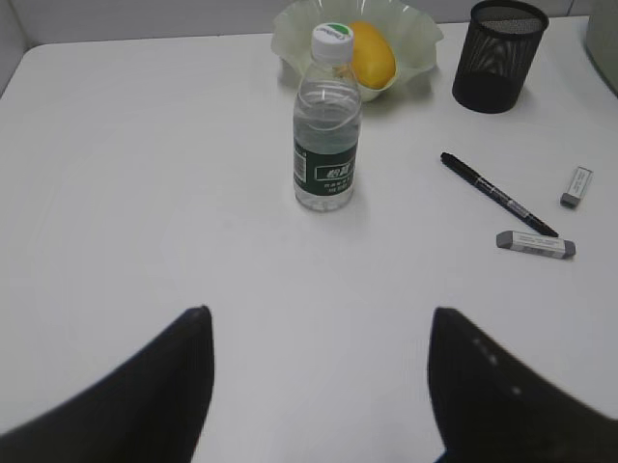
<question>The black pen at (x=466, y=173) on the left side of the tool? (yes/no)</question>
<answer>No.</answer>
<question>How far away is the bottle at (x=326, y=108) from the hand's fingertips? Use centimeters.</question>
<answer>28.4 centimeters in a straight line.</answer>
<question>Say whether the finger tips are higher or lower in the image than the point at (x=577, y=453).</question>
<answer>In the image, the finger tips appear higher than the point at (x=577, y=453).</answer>
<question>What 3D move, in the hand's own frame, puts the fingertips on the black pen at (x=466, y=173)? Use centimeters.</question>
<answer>It's 15.8 centimeters right, 6.1 centimeters down and 37.6 centimeters forward in the gripper's frame.</answer>
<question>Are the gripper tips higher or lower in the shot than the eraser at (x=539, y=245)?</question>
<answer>The gripper tips are lower in the shot.</answer>
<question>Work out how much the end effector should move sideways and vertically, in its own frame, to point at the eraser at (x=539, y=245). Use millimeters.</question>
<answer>In the tool frame, pointing the fingers straight at the eraser at (x=539, y=245) calls for a shift of 202 millimeters right and 104 millimeters down.</answer>
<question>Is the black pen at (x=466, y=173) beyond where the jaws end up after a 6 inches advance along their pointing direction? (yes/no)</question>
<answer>Yes.</answer>
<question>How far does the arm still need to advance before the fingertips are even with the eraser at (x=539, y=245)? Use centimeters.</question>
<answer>29.2 centimeters more.</answer>
